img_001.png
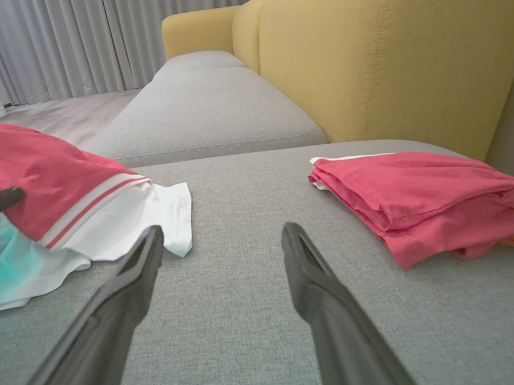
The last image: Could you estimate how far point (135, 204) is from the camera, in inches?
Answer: 10.9 in
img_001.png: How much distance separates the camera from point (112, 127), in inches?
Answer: 28.5 in
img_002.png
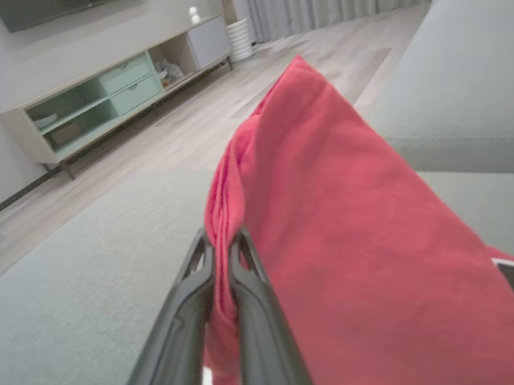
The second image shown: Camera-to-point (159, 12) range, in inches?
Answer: 100.4 in
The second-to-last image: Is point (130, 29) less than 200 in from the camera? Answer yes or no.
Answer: Yes
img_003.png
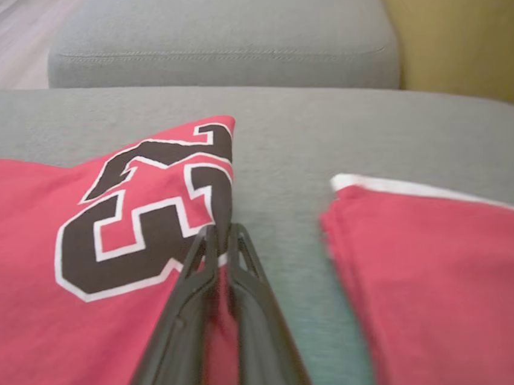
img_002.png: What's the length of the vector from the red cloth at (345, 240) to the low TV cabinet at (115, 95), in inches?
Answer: 86.1 in
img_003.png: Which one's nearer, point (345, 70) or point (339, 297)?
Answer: Point (339, 297)
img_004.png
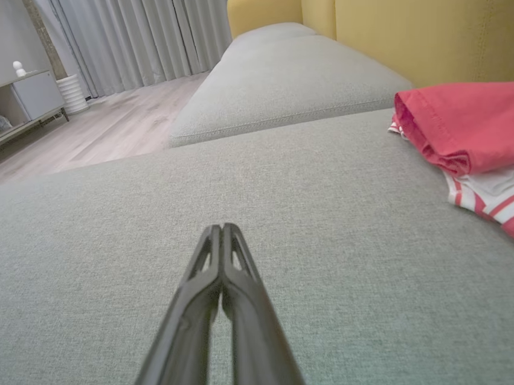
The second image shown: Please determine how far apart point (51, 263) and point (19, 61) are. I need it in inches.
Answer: 79.7 in
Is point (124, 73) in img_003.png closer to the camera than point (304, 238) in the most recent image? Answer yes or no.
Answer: No
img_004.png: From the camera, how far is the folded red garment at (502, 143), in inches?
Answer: 8.6 in
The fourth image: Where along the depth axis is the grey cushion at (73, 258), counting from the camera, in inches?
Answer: 9.6 in
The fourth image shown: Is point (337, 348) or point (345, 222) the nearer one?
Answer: Point (337, 348)
